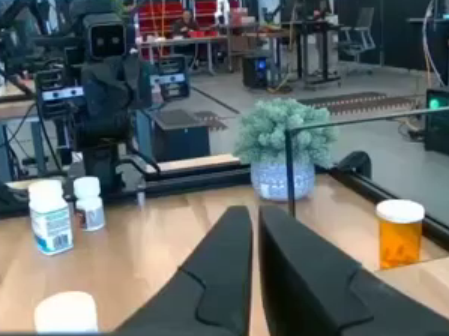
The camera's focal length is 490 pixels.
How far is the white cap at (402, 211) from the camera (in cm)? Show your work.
Physical span ≈ 4.4 cm
Endpoints: (377, 211), (424, 211)
Span in the image = 424 − 377 = 47 px
Depth = focal length × physical span / span in the image = 490 × 4.4 / 47 = 45.9 cm
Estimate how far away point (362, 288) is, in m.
0.07
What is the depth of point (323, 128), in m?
0.68
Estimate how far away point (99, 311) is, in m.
0.46
